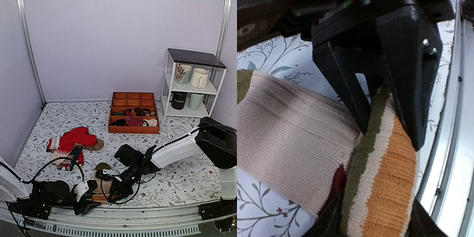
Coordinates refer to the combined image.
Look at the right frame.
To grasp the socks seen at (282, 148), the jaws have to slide left.
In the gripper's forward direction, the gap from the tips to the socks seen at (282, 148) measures 2.8 centimetres.
